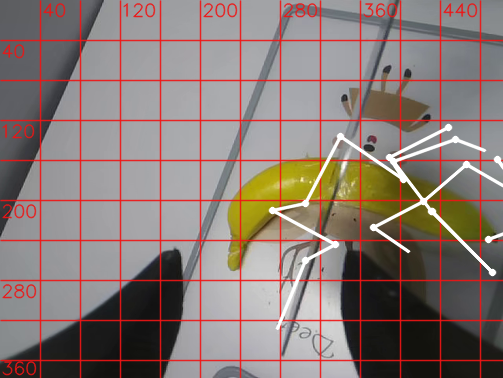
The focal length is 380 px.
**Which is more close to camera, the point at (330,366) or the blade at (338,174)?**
Should be the point at (330,366).

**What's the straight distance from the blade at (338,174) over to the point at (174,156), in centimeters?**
roughly 17 cm

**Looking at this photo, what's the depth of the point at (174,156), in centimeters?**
37 cm, roughly.

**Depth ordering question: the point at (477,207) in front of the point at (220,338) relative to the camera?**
no

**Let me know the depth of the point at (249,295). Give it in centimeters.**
31 cm or so.

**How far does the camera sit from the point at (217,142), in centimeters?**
Depth: 35 cm.

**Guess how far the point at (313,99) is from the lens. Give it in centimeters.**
32 cm, roughly.

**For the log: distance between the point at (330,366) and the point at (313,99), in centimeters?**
About 28 cm apart.

